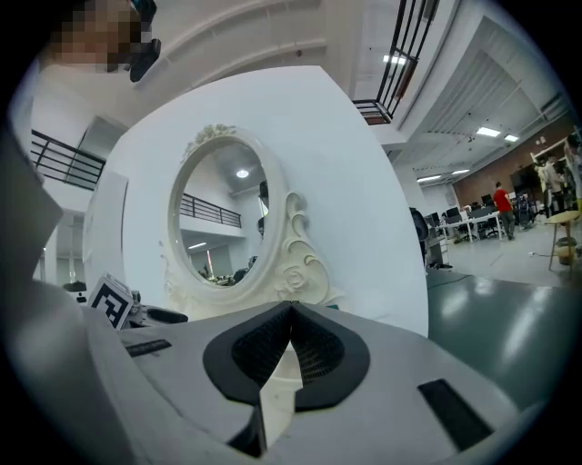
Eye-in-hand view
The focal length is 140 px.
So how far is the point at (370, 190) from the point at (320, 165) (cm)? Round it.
18 centimeters
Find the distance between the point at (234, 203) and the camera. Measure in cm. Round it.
46 centimeters
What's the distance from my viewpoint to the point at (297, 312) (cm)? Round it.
9 centimeters
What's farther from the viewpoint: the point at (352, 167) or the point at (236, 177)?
The point at (236, 177)
